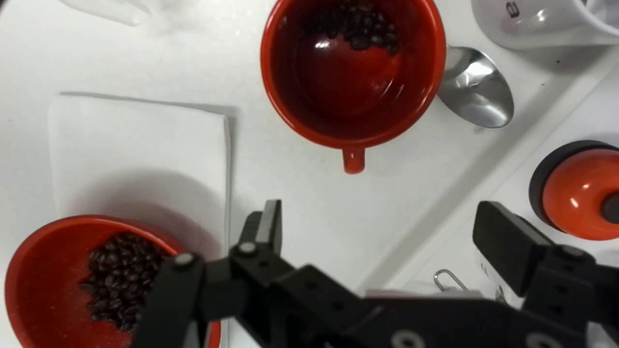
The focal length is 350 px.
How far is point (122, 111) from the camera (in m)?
0.273
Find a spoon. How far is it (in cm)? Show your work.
Location: (478, 91)
Edge pixels: (471, 122), (486, 55)
Size in the image = √((486 - 471)² + (122 - 55)²) = 69 px
Actual size ≈ 4.3 cm
Distance from the camera = focal length × actual size / size in the image = 350 × 4.3 / 69 = 21.8 cm
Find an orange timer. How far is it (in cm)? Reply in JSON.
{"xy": [585, 193], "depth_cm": 21.8}
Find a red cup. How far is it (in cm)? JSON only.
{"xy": [348, 91], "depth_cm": 24.8}
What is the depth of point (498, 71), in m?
0.229
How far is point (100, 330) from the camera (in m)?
0.310
